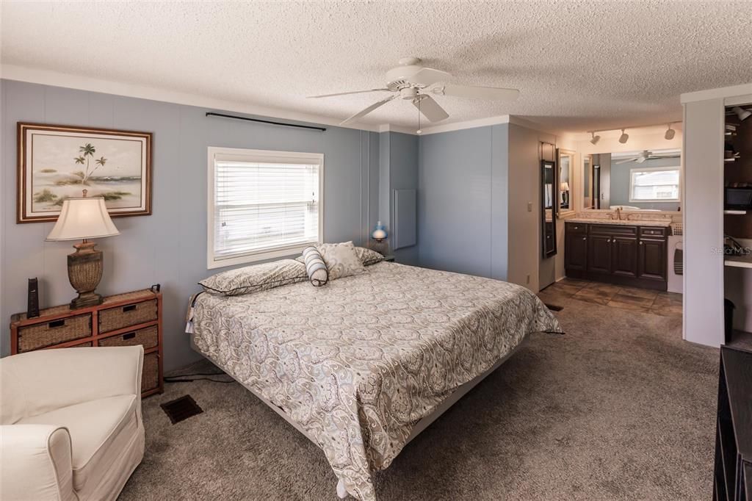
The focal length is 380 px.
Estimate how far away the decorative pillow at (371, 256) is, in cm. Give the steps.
Edges: (358, 256), (384, 256)
Real size ≈ 30.7 cm
Size in the image = 384 − 358 = 26 px
Depth = focal length × real size / size in the image = 380 × 30.7 / 26 = 448.7 cm
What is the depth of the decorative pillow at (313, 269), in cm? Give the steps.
Edges: (307, 247), (322, 285)
Real size ≈ 39.5 cm
Size in the image = √((322 − 307)² + (285 − 247)²) = 41 px
Depth = focal length × real size / size in the image = 380 × 39.5 / 41 = 366.1 cm
